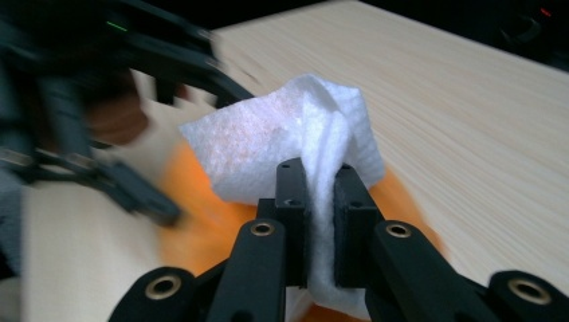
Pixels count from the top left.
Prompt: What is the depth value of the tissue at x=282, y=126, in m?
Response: The depth is 0.114 m.

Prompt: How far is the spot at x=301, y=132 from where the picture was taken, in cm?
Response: The spot at x=301, y=132 sits about 11.0 cm away.

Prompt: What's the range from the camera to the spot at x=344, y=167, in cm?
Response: 9.7 cm, roughly.

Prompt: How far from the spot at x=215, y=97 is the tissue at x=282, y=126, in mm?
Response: Straight line: 85 mm.

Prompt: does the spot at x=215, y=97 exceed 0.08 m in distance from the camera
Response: Yes.

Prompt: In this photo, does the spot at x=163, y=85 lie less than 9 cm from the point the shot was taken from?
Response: No.

